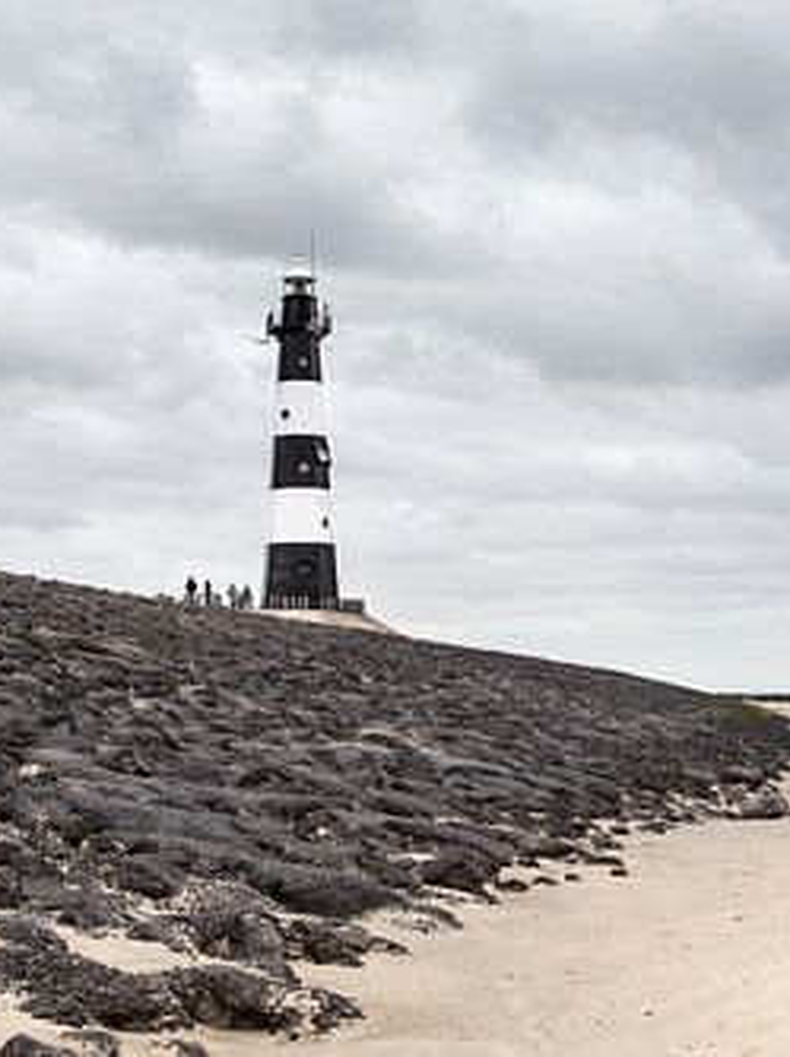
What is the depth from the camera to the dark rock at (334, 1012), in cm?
907.8
